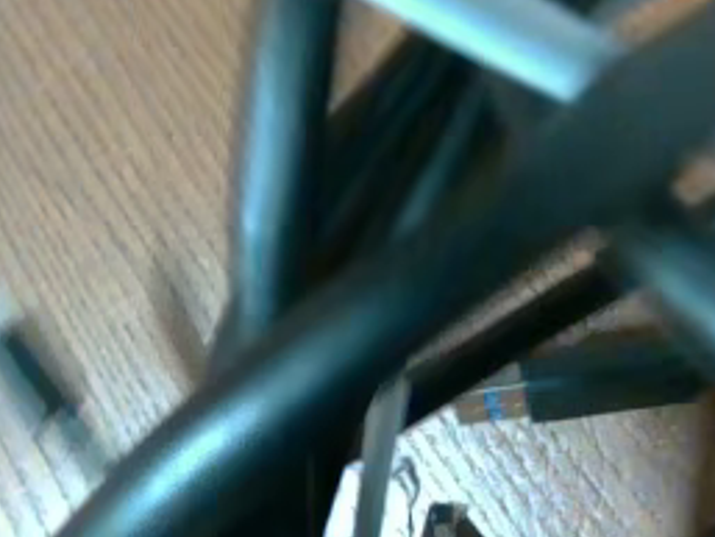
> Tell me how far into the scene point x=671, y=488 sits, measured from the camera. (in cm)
15.5 cm.
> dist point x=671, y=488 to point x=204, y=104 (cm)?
12.1 cm.
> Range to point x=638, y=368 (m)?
0.159 m.
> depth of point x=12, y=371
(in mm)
208 mm.
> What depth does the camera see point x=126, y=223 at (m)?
0.201 m.
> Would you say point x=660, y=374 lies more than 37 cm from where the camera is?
No.
